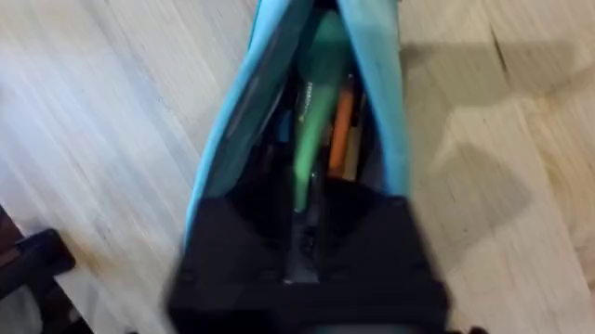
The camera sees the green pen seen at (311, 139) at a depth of 20 centimetres.
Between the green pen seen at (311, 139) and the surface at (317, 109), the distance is 2 centimetres.
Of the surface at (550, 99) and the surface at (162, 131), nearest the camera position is the surface at (550, 99).
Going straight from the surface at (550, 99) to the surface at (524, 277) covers 13 centimetres.
